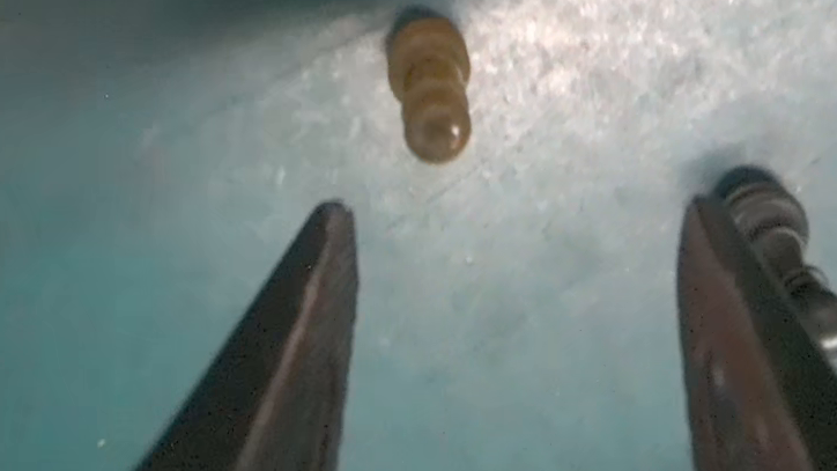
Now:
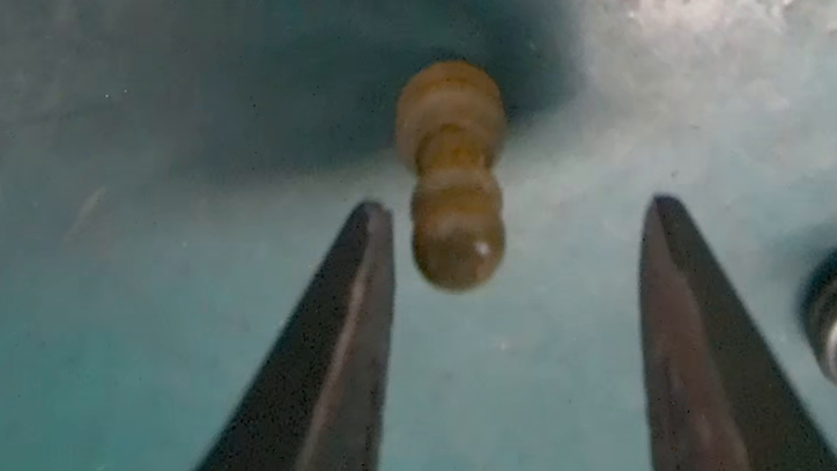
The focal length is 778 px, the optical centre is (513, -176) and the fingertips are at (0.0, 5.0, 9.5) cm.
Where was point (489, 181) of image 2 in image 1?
[459, 92]
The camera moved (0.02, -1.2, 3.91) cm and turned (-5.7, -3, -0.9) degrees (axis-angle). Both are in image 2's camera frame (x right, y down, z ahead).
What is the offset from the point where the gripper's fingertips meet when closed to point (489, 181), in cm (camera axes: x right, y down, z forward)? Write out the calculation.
Same point in image 1: (459, 92)
Lens distortion: small
Corrected for the turn = (459, 92) rotated by (5.7, 3, 0.9) degrees = (497, 7)
Disparity in y = 7 - 181 = -174 px
Pixels from centre = 7 - (-176) = 183 px
Depth = (focal length * move down - pixels from centre * move ahead) / disparity = (778 * (-1.2) - 183 * 3.91) / (-174) = (-933.6 - 715.53) / (-174) = -1649.13 / (-174) = 9.5 cm
Right of the camera: about -0.3 cm
Down from the camera: about 4.1 cm
Offset = (right, down, depth) - fingertips = (-0.3, 4.1, 9.5) - (0.0, 5.0, 9.5) = (-0.3, -0.9, 0.0) cm
Between the fingers? yes
